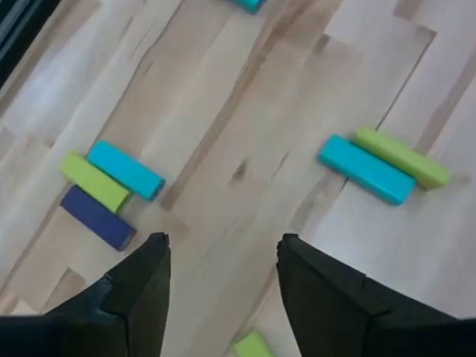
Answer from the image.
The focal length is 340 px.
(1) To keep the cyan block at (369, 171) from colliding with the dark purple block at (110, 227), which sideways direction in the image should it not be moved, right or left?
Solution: left
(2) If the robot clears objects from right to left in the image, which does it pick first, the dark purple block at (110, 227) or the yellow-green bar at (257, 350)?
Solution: the yellow-green bar
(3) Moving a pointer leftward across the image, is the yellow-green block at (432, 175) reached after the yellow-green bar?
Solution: no
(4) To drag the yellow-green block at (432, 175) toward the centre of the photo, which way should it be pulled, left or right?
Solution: left
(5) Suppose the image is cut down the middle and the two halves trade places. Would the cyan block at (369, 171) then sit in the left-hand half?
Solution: yes
